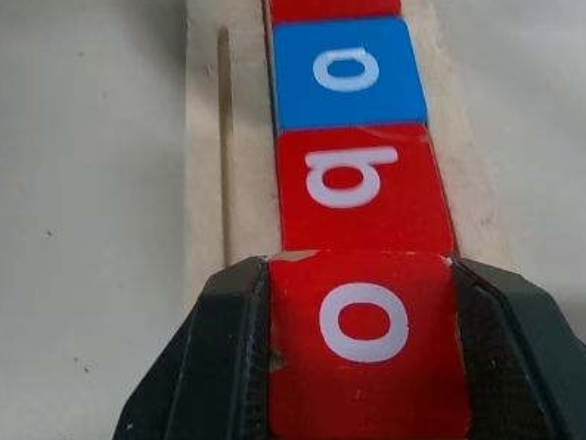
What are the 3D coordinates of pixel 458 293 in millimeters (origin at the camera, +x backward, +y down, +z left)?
(-89, 11, -25)

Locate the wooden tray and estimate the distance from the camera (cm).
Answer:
(210,160), 11.9 cm

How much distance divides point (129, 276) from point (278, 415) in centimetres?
4.5

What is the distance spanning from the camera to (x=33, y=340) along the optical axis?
106 millimetres

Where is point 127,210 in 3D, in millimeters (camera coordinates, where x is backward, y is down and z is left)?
(-119, -2, 34)

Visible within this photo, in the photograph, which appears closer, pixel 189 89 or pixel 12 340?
pixel 12 340

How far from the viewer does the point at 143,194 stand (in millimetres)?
121

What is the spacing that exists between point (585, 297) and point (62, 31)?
0.434 feet

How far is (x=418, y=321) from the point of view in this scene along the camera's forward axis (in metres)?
0.088

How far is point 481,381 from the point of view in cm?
8.0

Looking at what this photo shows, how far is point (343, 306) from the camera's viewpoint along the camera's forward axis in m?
0.089

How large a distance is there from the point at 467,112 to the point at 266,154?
4.6 cm

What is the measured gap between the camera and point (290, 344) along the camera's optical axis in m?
0.087

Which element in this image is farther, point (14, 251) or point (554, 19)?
point (554, 19)

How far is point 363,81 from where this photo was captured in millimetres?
119

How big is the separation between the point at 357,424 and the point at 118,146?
80 millimetres

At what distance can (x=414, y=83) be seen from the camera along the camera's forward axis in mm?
118
